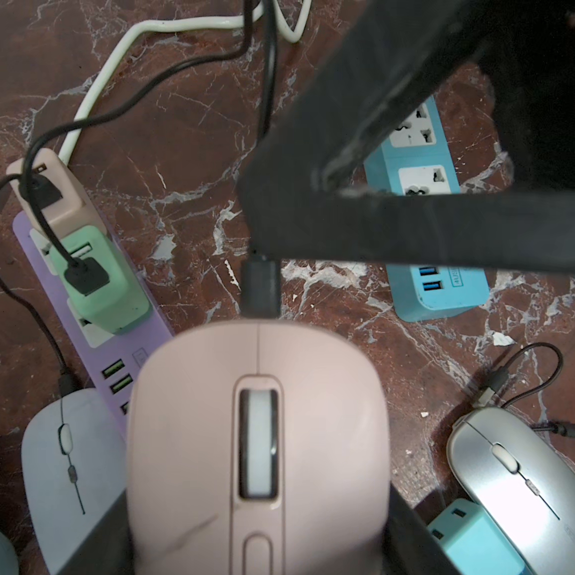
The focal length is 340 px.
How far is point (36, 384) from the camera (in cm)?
21.6
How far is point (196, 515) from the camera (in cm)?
6.2
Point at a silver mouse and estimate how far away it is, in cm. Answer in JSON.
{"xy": [509, 470], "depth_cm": 19.7}
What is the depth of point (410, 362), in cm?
23.3
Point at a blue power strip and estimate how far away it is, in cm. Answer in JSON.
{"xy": [410, 167], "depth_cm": 23.5}
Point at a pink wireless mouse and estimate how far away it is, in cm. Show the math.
Location: (257, 454)
Opposite edges: (127, 459), (389, 459)
Apparent size = 389 - 127 = 262 px
Actual size ~ 5.1 cm
Depth = focal length * actual size / apparent size = 340 * 5.1 / 262 = 6.6 cm
